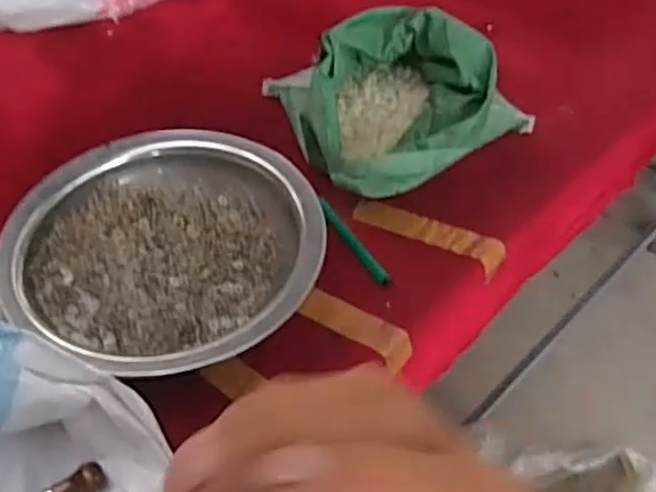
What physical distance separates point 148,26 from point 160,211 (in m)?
0.461

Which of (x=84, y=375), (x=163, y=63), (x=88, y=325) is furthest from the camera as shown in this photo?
(x=163, y=63)

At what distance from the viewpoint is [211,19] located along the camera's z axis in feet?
3.400

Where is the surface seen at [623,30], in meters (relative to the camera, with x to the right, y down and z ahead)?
(0.424, -0.310, 1.017)

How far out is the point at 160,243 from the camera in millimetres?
666

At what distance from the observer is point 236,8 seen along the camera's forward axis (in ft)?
3.475

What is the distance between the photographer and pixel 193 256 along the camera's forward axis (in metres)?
0.669

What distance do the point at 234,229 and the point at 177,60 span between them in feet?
1.253

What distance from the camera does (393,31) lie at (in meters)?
0.802

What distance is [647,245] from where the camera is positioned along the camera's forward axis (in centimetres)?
163.9

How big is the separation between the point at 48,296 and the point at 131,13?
0.600 m

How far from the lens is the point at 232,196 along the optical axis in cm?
74.0

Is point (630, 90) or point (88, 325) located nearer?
point (88, 325)

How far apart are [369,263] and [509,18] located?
0.557 m

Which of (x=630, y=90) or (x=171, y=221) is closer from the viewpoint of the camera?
(x=171, y=221)

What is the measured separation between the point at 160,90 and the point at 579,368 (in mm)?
1122

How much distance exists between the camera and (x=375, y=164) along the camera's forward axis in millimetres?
711

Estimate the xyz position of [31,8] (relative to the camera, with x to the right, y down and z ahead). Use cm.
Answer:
(-44.4, -35.5, 101.3)

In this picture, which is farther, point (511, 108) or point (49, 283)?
point (511, 108)

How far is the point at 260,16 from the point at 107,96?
27.0 centimetres

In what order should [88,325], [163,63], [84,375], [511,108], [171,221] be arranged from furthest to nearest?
[163,63], [511,108], [171,221], [88,325], [84,375]

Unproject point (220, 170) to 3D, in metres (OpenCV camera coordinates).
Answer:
(-0.121, -0.085, 0.772)

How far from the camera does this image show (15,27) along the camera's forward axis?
3.383ft
